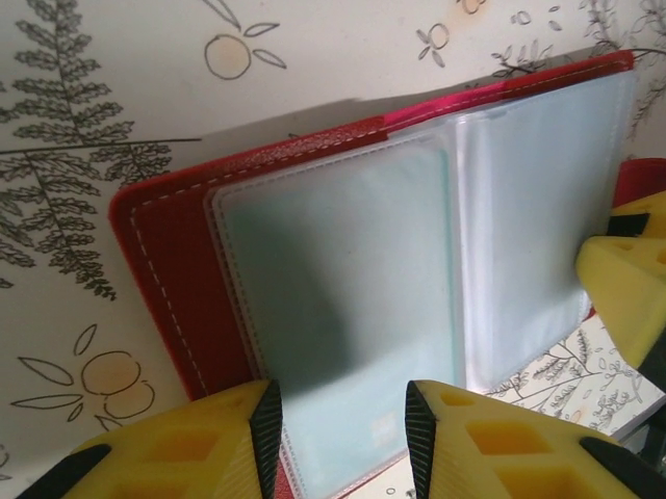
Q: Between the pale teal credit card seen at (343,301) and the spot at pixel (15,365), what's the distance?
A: My estimate is 65 millimetres.
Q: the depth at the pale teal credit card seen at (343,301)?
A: 96 millimetres or so.
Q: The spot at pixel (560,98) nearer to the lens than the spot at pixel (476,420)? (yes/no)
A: no
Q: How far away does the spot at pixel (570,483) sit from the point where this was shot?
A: Around 55 millimetres.
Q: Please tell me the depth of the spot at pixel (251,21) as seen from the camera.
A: Approximately 76 millimetres.
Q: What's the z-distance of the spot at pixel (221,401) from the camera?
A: The depth is 78 millimetres.
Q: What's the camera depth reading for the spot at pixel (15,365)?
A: About 73 millimetres from the camera.
